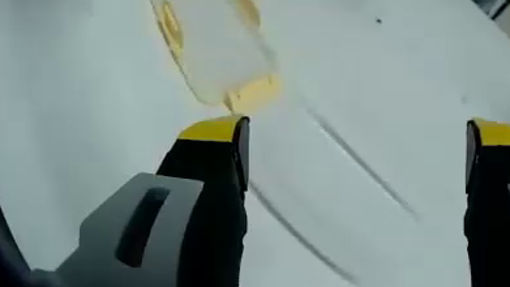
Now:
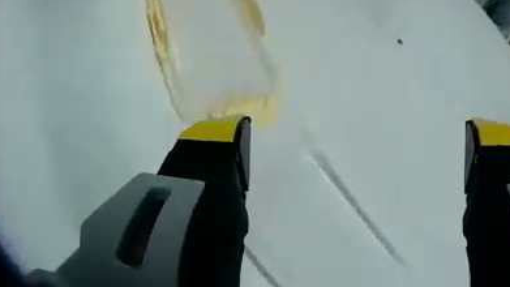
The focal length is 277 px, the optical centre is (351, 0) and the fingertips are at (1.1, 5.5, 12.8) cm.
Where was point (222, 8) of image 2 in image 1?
[221, 8]
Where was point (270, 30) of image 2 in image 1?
[265, 21]
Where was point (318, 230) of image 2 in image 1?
[332, 185]
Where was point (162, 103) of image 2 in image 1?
[182, 90]
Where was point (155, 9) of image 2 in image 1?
[167, 15]
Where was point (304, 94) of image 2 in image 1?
[301, 71]
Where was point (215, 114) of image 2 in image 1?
[231, 94]
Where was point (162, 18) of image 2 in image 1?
[175, 21]
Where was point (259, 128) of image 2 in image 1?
[265, 105]
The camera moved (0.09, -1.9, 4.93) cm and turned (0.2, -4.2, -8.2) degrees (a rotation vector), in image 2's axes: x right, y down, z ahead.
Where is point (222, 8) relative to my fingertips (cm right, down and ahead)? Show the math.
Same point in image 1: (221, 8)
Lens distortion: too large to triangulate
Estimated depth ≈ 27.6 cm
Right of the camera ≈ -13.9 cm
Down from the camera ≈ 0.9 cm
From the fingertips = (right, down, depth) - fingertips = (-13.9, 0.9, 27.6) - (1.1, 5.5, 12.8) = (-15.0, -4.6, 14.8) cm
Between the fingers? no
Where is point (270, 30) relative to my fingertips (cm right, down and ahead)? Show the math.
Same point in image 1: (265, 21)
Lens distortion: too large to triangulate
Estimated depth ≈ 29.9 cm
Right of the camera ≈ -9.0 cm
Down from the camera ≈ 3.4 cm
From the fingertips = (right, down, depth) - fingertips = (-9.0, 3.4, 29.9) - (1.1, 5.5, 12.8) = (-10.1, -2.1, 17.1) cm
Between the fingers? no
